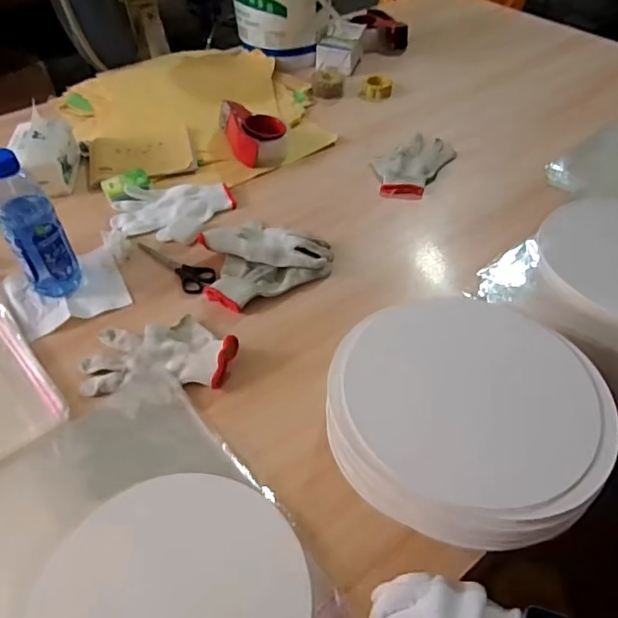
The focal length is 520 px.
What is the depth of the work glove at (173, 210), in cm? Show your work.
Edges: (113, 207), (235, 204)
True size ≈ 20.1 cm
Size in pixels = √((235 − 113)² + (207 − 204)²) = 122 px
Depth = focal length × true size / size in pixels = 520 × 20.1 / 122 = 85.7 cm
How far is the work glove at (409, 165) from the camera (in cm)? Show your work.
Edges: (379, 193), (453, 147)
True size ≈ 16.0 cm
Size in pixels = √((453 − 379)² + (193 − 147)²) = 87 px
Depth = focal length × true size / size in pixels = 520 × 16.0 / 87 = 95.6 cm
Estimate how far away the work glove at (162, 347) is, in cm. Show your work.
Edges: (82, 362), (238, 352)
True size ≈ 19.4 cm
Size in pixels = √((238 − 82)² + (362 − 352)²) = 156 px
Depth = focal length × true size / size in pixels = 520 × 19.4 / 156 = 64.7 cm
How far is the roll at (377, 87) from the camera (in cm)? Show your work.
Edges: (360, 89), (392, 89)
True size ≈ 7.2 cm
Size in pixels = 392 − 360 = 32 px
Depth = focal length × true size / size in pixels = 520 × 7.2 / 32 = 117.0 cm
